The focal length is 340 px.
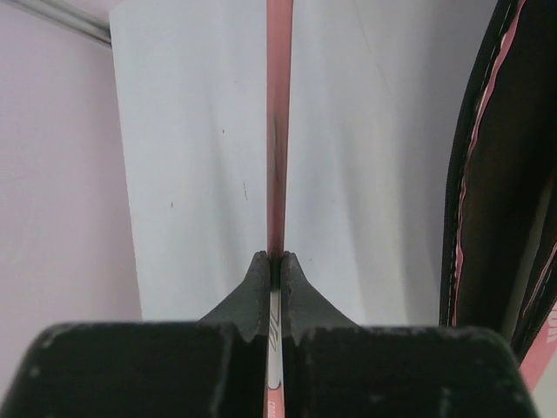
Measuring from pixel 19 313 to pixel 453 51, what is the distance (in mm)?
608

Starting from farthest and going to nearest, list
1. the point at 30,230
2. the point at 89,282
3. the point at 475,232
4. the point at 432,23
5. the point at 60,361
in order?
the point at 89,282 → the point at 30,230 → the point at 432,23 → the point at 475,232 → the point at 60,361

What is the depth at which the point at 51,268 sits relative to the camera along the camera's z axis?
503 mm

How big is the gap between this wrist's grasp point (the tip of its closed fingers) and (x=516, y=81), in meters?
0.17

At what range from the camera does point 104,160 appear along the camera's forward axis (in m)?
0.60

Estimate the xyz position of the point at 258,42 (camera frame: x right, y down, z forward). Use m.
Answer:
(-0.030, -0.219, 0.428)

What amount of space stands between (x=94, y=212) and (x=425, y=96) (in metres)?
0.53

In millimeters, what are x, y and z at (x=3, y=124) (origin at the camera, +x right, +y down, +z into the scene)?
(-403, -130, 485)

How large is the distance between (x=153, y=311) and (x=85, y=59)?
0.47 m

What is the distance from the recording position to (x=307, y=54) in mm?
392

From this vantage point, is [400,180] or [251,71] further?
[251,71]

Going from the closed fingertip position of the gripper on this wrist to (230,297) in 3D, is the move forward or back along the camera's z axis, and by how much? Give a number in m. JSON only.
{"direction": "back", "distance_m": 0.055}

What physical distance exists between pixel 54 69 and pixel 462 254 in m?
0.66

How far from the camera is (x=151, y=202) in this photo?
21.46 inches

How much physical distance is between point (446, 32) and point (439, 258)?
0.21 metres

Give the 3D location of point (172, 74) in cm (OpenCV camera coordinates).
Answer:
(-16.8, -21.5, 51.7)

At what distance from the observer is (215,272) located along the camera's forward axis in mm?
471

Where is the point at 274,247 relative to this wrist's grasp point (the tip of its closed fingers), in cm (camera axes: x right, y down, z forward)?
(-0.1, -0.5, -1.6)

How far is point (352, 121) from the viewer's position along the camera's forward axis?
0.36m

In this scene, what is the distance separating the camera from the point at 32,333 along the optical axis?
0.47 metres

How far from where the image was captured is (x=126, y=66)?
1.902ft

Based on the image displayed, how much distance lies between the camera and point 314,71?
387 mm

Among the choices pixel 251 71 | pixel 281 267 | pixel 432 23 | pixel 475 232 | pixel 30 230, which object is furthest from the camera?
pixel 30 230

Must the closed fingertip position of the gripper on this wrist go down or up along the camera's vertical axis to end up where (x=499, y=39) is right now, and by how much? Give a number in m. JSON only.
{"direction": "up", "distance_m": 0.110}

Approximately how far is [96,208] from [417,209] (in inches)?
20.15

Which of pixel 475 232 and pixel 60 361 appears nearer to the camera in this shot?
pixel 60 361
